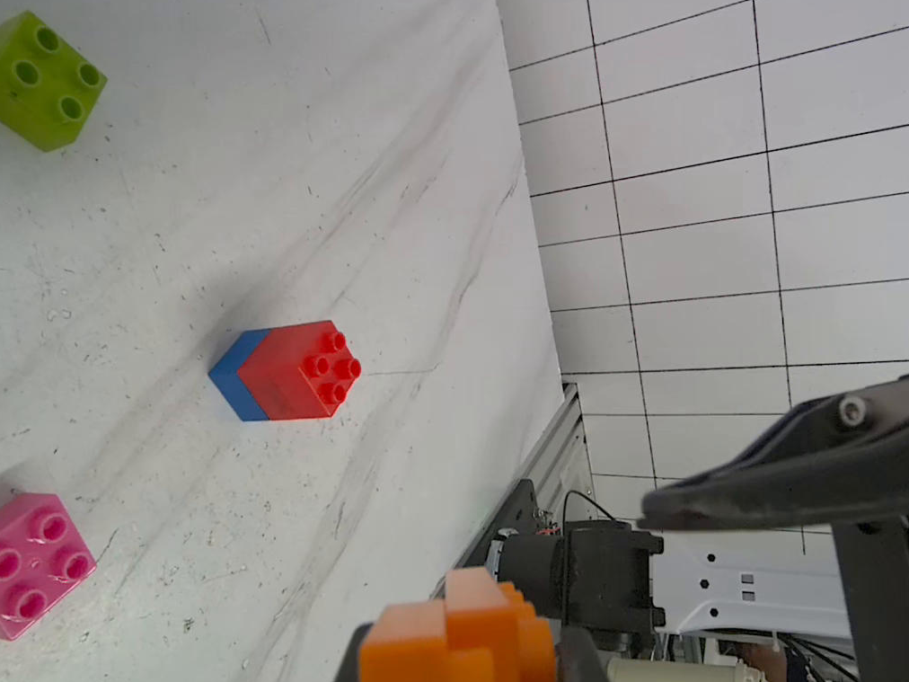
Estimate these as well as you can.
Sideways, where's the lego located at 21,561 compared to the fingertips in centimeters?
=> It comes to 15.2cm to the left.
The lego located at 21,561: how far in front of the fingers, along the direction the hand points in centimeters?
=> Around 8.0cm forward.
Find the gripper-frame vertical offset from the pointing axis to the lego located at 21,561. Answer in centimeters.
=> Move the gripper 6.8cm down.
